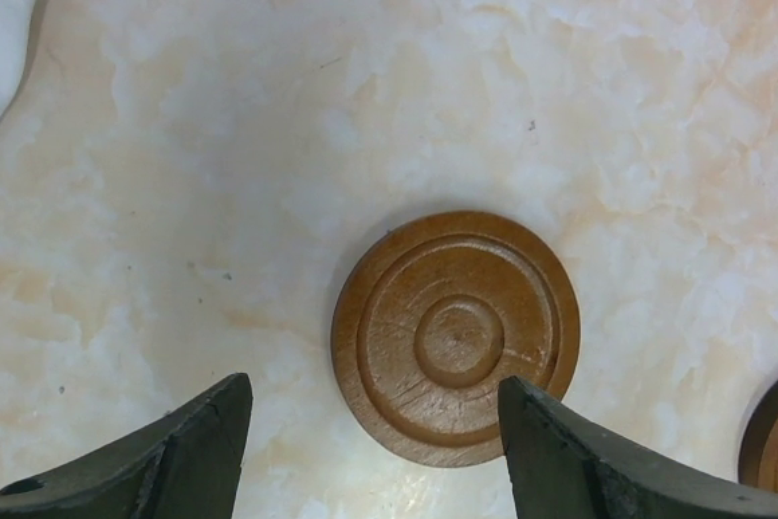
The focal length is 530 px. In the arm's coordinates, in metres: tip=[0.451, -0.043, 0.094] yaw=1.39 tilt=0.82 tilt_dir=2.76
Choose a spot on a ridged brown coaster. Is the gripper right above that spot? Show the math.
Ridged brown coaster: pixel (769, 439)
Going straight down, the gripper lands at: (344, 359)
Error right in the image ≈ 0.214 m
Error up in the image ≈ -0.048 m
Image right, in the arm's axes = (cos(yaw), sin(yaw)) = (cos(1.39), sin(1.39)) = (0.180, 0.984)
Image up, in the arm's axes = (-sin(yaw), cos(yaw)) = (-0.984, 0.180)
Move = error right × image right + error up × image up = 0.214 × (0.180, 0.984) + (-0.048) × (-0.984, 0.180) = (0.086, 0.202) m
New position = tip + move = (0.451, -0.043) + (0.086, 0.202) = (0.537, 0.159) m
Length of the move = √(0.086² + 0.202²) = 0.220 m
Lined up (within 0.02 m)? 0.220 ≥ 0.02, so no
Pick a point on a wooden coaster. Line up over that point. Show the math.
Wooden coaster: pixel (459, 305)
Going straight down, the gripper lands at: (344, 359)
Error right in the image ≈ 0.050 m
Error up in the image ≈ 0.021 m
Image right, in the arm's axes = (cos(yaw), sin(yaw)) = (cos(1.39), sin(1.39)) = (0.180, 0.984)
Image up, in the arm's axes = (-sin(yaw), cos(yaw)) = (-0.984, 0.180)
Move = error right × image right + error up × image up = 0.050 × (0.180, 0.984) + 0.021 × (-0.984, 0.180) = (-0.012, 0.053) m
New position = tip + move = (0.451, -0.043) + (-0.012, 0.053) = (0.439, 0.010) m
Length of the move = √((-0.012)² + 0.053²) = 0.054 m
Lined up already (within 0.02 m)? 0.054 ≥ 0.02, so no
